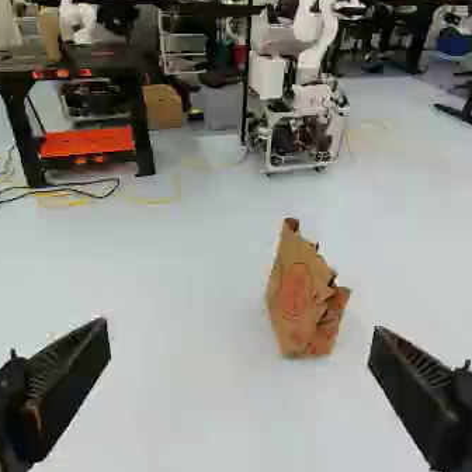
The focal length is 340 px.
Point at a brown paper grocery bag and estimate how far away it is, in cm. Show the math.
Location: (304, 297)
Endpoints: (291, 357), (318, 248)
Apparent span = √((318 − 291)² + (357 − 248)²) = 112 px
Actual span ≈ 37.6 cm
Depth = focal length × actual span ÷ apparent span = 340 × 37.6 ÷ 112 = 114.1 cm
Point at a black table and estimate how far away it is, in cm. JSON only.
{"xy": [82, 73], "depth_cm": 160.8}
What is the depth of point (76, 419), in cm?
99.1
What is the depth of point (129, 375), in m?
1.101
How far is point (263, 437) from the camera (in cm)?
96.3
